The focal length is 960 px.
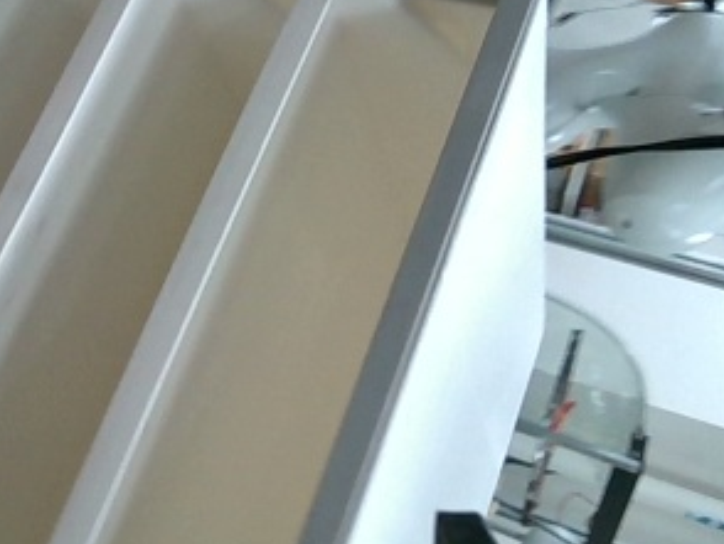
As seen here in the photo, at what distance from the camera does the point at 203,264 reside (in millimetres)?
278

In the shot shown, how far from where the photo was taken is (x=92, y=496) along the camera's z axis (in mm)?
258

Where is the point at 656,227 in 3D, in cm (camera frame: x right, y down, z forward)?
(29.9, -4.9, 103.9)

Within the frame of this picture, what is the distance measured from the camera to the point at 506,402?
41.7 centimetres

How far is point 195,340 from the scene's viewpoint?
28.2cm

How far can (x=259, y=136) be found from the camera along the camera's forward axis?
0.954 ft

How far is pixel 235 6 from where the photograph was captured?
13.16 inches

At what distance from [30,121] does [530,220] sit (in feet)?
0.619

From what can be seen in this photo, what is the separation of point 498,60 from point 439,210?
5.1 centimetres

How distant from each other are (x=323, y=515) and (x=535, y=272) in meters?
0.188

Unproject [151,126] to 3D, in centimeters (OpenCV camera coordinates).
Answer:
(-7.4, -5.1, 32.7)

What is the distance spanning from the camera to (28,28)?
1.151 feet

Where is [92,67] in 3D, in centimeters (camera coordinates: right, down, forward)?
(-8.9, -6.8, 30.4)

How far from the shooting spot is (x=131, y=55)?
0.321 metres

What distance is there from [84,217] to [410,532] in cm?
14.4

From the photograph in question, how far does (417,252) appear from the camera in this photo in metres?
0.266
